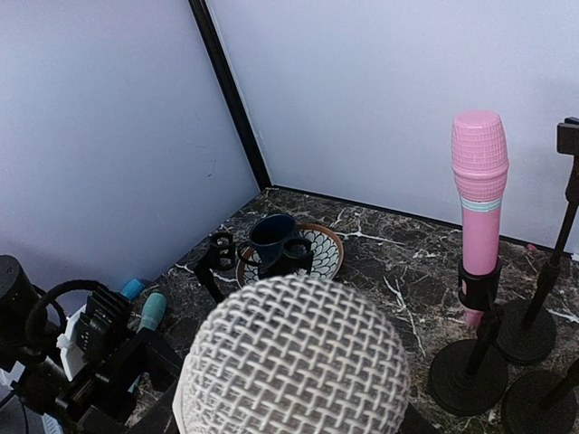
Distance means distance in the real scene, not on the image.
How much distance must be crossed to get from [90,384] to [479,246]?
1.081ft

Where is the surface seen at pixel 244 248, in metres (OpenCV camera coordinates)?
(-0.070, 0.059, 0.583)

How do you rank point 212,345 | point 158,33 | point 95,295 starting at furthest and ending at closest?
point 158,33 → point 95,295 → point 212,345

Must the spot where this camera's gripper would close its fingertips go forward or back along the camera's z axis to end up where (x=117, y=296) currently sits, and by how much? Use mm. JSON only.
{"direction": "forward", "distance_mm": 86}

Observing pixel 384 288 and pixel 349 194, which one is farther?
pixel 349 194

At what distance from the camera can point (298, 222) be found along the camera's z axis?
716mm

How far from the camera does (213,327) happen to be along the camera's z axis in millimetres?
63

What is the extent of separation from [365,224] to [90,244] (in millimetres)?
614

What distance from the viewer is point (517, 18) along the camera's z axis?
0.923 ft

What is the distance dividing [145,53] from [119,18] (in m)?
0.109

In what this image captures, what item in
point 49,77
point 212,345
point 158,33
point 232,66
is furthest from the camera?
point 232,66

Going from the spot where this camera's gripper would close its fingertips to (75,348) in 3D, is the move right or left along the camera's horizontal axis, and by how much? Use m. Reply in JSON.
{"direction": "left", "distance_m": 0.164}

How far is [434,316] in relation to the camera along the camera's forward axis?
0.417 metres

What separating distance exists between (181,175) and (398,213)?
529mm

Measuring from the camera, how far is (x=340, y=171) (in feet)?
2.361

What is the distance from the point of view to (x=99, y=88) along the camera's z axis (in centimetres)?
55.0

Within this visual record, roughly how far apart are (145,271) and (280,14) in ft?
2.224

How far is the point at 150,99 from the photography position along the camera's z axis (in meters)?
0.646

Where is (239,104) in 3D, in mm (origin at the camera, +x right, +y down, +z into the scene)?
(-115, -308, 804)

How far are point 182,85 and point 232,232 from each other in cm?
39.3

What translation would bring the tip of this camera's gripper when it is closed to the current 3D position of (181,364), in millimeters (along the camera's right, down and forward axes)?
(-84, 71, 135)

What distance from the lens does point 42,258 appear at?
0.528 meters

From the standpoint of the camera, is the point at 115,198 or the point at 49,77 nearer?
the point at 49,77

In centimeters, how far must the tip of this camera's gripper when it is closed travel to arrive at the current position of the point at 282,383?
4.5

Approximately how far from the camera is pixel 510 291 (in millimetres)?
394

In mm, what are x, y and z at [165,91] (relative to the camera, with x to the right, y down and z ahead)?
(-279, -301, 667)

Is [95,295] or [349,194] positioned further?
[349,194]
